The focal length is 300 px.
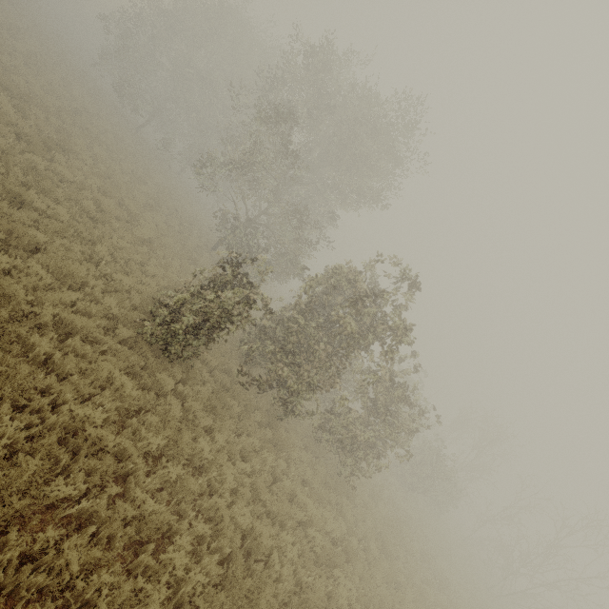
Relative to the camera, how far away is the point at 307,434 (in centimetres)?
1458

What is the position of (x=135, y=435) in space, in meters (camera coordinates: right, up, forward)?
(-3.54, -2.74, 6.38)

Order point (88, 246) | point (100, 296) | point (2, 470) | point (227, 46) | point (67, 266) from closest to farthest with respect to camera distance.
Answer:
point (2, 470) → point (67, 266) → point (100, 296) → point (88, 246) → point (227, 46)

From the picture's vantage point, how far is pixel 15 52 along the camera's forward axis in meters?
16.5

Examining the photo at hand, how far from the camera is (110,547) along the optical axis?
4.75m

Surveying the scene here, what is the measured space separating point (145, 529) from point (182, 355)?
3.69 metres

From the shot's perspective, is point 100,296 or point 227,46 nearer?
point 100,296

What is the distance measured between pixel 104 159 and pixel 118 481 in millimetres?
17145

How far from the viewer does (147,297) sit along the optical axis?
10.5 m

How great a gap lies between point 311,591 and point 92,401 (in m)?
6.96

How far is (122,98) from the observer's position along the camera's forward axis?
29062 mm

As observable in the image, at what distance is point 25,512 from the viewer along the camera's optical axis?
398 cm

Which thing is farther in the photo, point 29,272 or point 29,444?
point 29,272

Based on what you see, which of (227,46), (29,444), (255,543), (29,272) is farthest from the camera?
(227,46)

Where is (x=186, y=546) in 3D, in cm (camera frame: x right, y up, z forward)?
(-210, -429, 539)

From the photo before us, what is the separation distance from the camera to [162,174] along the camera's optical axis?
94.4 feet

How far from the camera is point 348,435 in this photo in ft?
40.0

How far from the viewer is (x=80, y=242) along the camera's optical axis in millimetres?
9734

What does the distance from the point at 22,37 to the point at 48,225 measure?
2119cm

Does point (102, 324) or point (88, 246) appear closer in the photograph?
point (102, 324)

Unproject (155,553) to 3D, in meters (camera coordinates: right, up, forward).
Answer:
(-2.59, -4.32, 5.29)

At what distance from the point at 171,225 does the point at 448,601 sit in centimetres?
2500

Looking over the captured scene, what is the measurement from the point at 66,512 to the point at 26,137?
1270cm
